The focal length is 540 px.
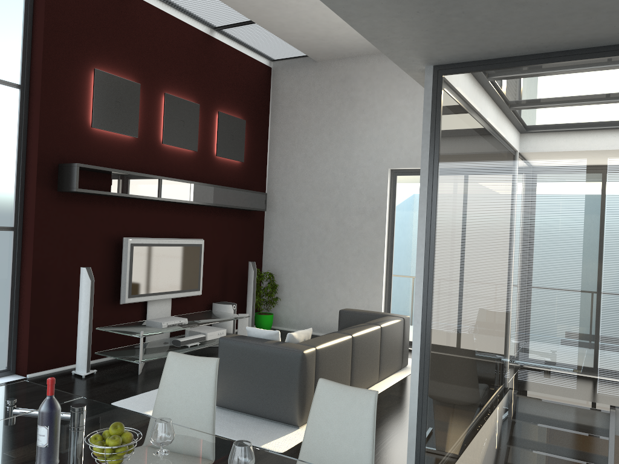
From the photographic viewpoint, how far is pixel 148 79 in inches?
272

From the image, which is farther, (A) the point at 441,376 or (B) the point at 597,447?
(A) the point at 441,376

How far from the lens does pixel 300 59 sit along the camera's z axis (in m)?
9.04

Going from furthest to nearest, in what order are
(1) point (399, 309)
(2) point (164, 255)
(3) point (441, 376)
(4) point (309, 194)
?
(4) point (309, 194)
(1) point (399, 309)
(2) point (164, 255)
(3) point (441, 376)

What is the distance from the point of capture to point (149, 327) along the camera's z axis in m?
6.48

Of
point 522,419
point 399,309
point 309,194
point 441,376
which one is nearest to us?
point 522,419

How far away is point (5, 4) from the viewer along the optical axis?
549 centimetres

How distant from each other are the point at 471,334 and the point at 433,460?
799 millimetres

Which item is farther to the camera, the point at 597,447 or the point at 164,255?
the point at 164,255

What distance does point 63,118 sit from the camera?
5876 millimetres

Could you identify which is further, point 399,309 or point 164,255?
point 399,309

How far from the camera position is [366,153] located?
8.39 meters

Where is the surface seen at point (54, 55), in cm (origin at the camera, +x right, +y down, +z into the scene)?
(-273, -189, 575)

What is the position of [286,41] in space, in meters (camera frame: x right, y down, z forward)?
(-0.35, -2.85, 8.03)

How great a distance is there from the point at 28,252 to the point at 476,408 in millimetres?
4766

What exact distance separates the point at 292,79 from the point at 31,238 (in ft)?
16.7

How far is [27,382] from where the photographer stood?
119 inches

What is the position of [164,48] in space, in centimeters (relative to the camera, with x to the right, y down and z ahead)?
(-193, -244, 713)

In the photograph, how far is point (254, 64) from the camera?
8893 millimetres

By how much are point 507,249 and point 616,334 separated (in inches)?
26.9

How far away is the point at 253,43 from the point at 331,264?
3728 millimetres

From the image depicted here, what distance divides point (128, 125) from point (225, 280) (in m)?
2.92

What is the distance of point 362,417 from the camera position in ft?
7.76
